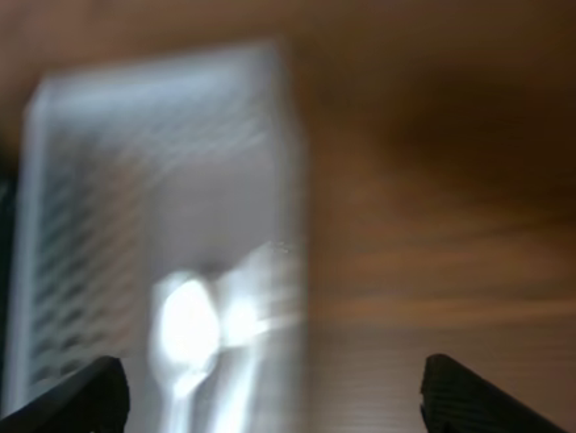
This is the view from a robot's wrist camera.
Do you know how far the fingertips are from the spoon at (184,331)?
about 0.181 meters
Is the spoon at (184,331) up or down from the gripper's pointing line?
down
